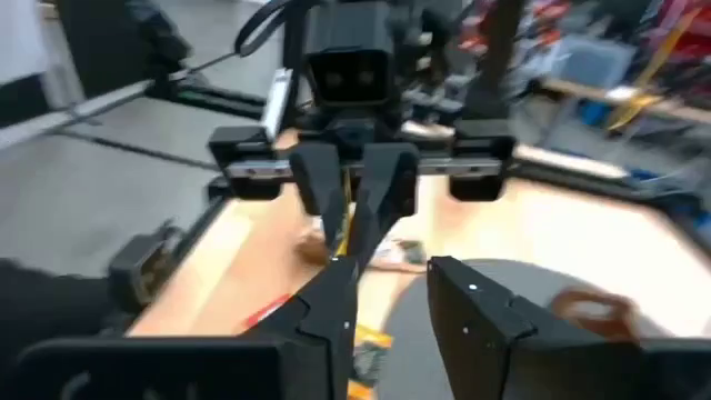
depth of the point at (263, 177)
Answer in centimeters.
24.5

Report the depth value at the point at (26, 163). Answer in centimeters.
173.4

What's the front-to-back distance from the point at (263, 369) to the point at (676, 89), relative to the camera? Answer in centimeters.
193.9

What's the depth of the point at (207, 218) in this frame? Answer in centimeters.
42.8

